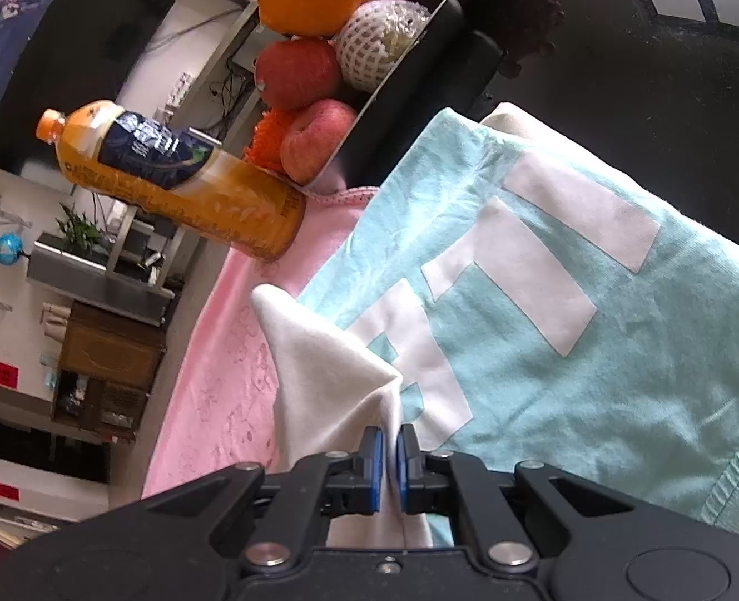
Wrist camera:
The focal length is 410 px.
How far is it from the turquoise garment at 632,374 over to the pink cloth at 221,385, in inches?
16.1
Camera distance of the turquoise garment at 632,374, in inches?
4.0
From where this photo was taken, how far away is the dark tray at 410,79, in inches?
12.3
